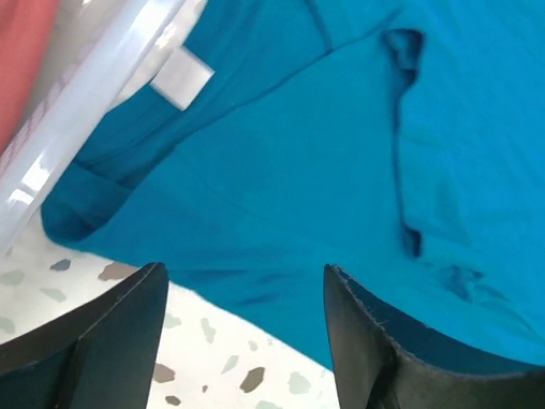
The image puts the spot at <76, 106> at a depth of 13.1 cm.
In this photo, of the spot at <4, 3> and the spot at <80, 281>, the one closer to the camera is the spot at <4, 3>.
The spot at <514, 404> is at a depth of 4.4 cm.
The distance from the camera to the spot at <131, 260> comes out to 23.9 cm.
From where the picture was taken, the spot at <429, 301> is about 30.1 cm away.
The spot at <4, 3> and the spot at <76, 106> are 8.0 cm apart.
